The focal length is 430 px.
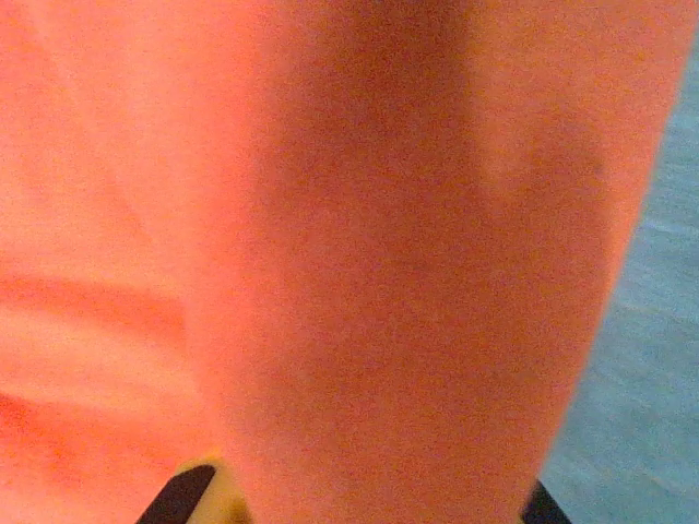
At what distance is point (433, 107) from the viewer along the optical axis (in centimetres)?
11.4

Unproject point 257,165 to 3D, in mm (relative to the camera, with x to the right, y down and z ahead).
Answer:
(-27, -26, 120)

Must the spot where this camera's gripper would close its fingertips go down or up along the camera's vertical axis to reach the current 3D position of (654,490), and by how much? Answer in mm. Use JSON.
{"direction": "down", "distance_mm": 34}

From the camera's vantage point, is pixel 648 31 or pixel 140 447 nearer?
pixel 648 31

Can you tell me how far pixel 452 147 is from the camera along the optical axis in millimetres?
116

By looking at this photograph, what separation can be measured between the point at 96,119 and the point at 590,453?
180mm

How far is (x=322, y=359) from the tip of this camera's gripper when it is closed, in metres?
0.030

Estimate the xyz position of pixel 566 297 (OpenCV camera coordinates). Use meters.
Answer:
(0.059, 0.011, 0.118)

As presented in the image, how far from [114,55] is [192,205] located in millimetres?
50

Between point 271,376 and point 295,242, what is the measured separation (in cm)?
3.9

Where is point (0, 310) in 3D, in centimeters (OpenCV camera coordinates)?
(-11.0, 1.6, 13.1)

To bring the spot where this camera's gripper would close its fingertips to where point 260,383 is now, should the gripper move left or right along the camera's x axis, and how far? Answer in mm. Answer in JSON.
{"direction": "left", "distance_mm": 27}

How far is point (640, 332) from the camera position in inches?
4.56

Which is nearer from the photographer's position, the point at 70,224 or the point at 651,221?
the point at 651,221

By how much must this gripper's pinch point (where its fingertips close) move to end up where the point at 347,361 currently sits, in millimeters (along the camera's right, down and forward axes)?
(-2, -6, 28)

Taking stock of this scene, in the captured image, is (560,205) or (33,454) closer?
(560,205)

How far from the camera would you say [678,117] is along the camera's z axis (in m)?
0.102

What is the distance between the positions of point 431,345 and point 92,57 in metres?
0.130

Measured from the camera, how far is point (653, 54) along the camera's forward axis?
102mm

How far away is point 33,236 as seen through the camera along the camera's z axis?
0.131m

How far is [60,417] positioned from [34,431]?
0.033 ft

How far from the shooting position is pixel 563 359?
121 mm

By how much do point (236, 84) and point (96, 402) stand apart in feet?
0.352

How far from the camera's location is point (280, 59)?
115mm

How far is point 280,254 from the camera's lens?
0.122 m
